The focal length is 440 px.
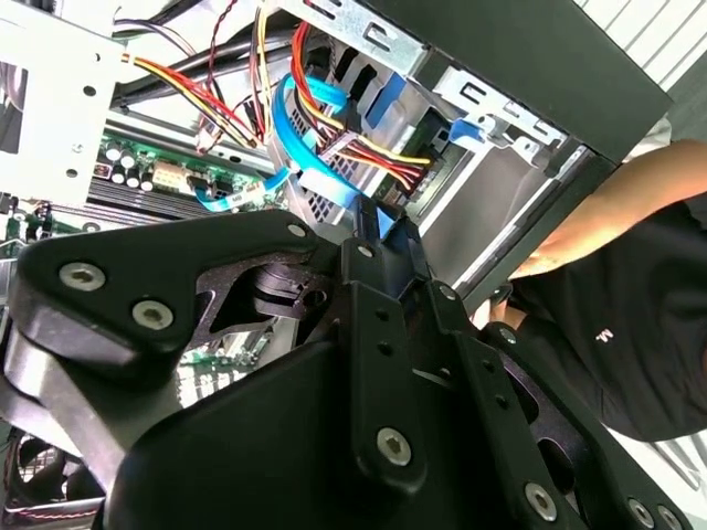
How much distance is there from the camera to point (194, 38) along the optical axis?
268 mm

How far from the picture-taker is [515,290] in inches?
36.12

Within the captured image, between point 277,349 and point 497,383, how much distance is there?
0.413m

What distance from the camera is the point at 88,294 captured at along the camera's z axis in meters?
0.067

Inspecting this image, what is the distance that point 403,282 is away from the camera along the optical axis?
0.135m

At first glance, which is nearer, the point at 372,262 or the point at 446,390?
the point at 446,390

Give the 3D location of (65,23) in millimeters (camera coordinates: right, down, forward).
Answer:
(-76, -64, 115)

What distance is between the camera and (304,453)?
0.066m

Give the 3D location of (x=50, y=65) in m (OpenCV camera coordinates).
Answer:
(-0.084, -0.055, 0.121)

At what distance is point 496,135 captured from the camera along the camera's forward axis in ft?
0.685

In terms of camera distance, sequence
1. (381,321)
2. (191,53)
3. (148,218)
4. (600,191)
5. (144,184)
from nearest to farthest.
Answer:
(381,321) → (191,53) → (144,184) → (148,218) → (600,191)

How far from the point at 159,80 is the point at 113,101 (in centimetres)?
2.7

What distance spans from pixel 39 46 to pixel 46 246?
0.266ft

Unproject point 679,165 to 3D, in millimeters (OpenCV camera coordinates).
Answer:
(411, -123, 542)

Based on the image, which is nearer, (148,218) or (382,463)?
(382,463)

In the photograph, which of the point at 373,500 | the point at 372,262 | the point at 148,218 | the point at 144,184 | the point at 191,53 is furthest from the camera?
the point at 148,218

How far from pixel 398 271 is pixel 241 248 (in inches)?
2.38

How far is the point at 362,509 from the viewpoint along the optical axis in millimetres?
62

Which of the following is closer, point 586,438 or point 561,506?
point 561,506

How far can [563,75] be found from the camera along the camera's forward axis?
0.561 feet

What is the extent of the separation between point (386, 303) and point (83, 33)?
0.360 feet

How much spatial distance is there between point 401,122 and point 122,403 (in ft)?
0.563

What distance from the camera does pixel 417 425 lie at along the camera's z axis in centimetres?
7.0
